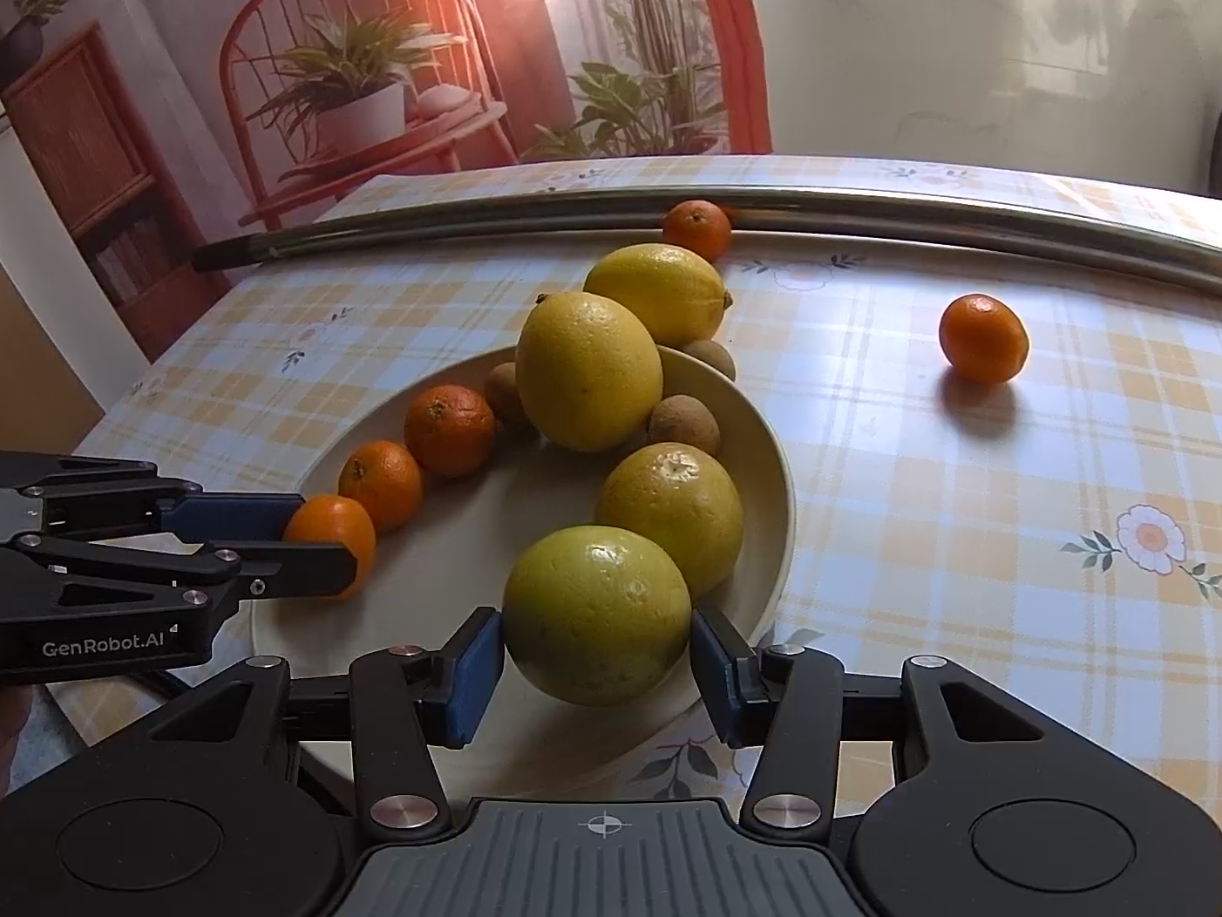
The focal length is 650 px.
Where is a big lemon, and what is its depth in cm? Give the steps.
Position in the image: (672, 289)
Endpoints: (614, 252), (718, 328)
Span in pixels = sqrt((718 - 614)^2 + (328 - 252)^2) = 129 px
Actual span: about 5.6 cm
Depth = focal length * actual span / span in pixels = 650 * 5.6 / 129 = 28.2 cm
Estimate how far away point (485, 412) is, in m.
0.261
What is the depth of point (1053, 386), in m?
0.230
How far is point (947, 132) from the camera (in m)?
1.120
